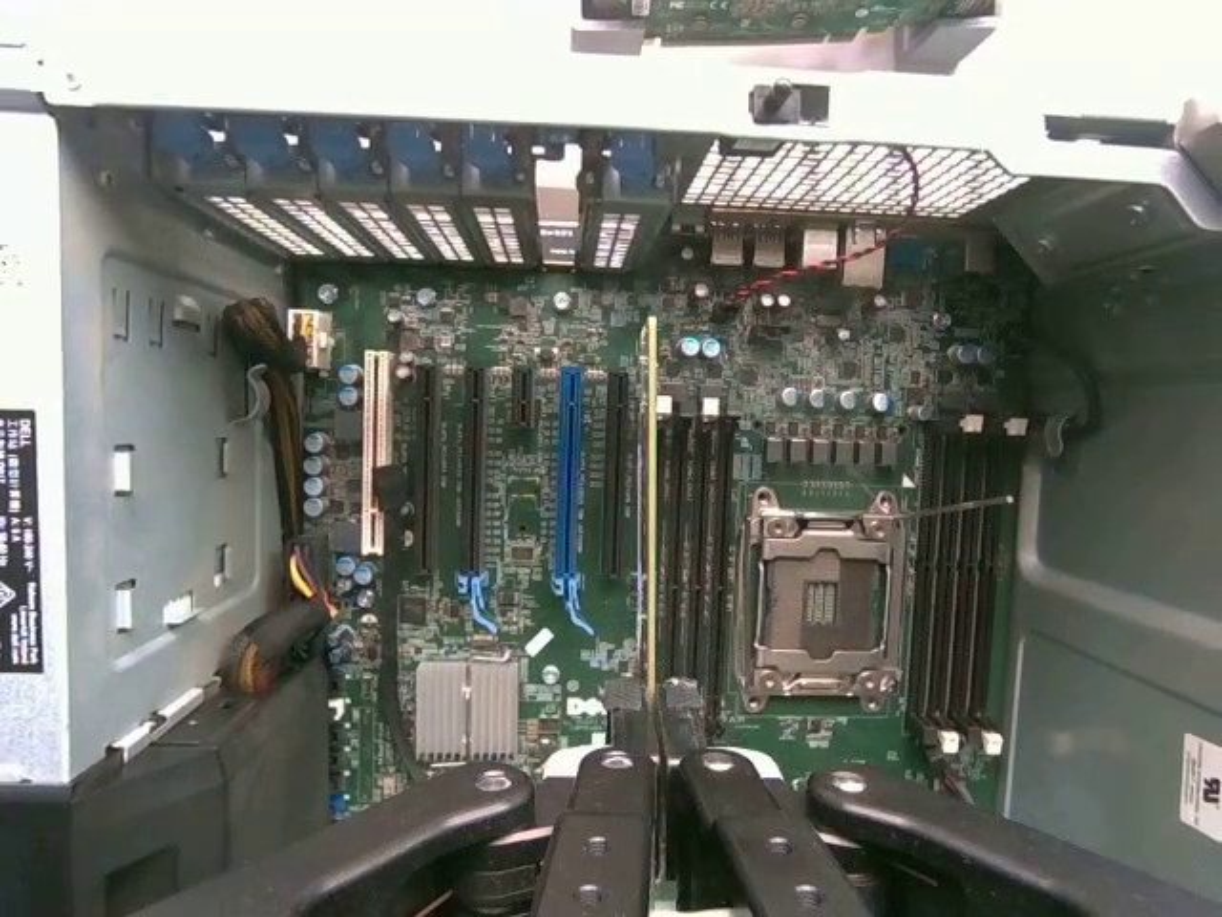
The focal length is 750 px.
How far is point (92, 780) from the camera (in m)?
0.192
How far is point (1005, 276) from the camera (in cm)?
34.0
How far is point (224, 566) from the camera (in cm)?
27.4
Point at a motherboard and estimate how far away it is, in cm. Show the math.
Position in the image: (778, 463)
Edges: (310, 531), (1010, 519)
Apparent span = √((1010 - 310)² + (531 - 519)²) = 700 px
True span ≈ 31.8 cm
Distance from the camera = focal length × true span / apparent span = 750 × 31.8 / 700 = 34.1 cm
